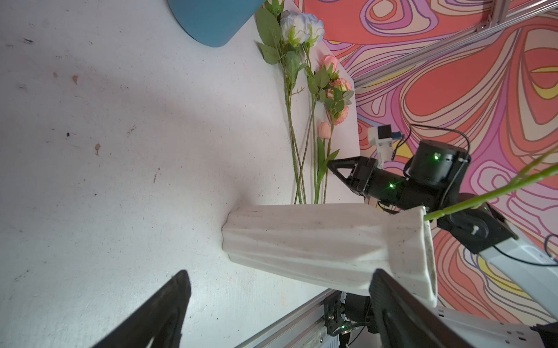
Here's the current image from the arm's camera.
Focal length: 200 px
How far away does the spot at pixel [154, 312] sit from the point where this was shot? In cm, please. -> Maybe 6.9 cm.
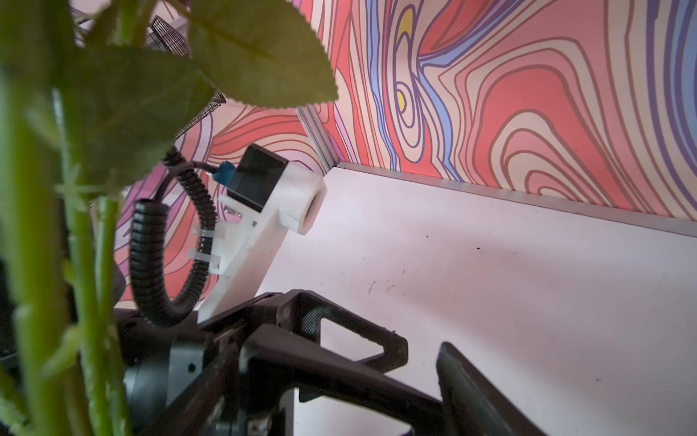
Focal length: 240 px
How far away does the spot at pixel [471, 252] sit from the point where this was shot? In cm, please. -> Maybe 32.8 cm.
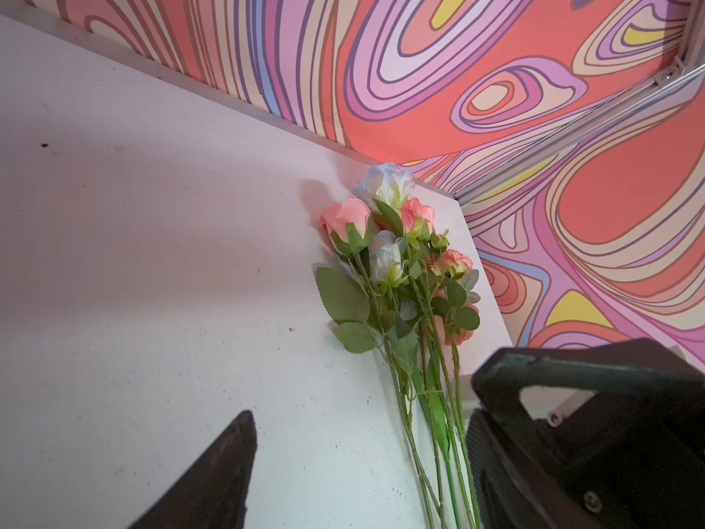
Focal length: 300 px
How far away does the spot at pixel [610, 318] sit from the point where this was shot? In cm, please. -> Maybe 56.6 cm.
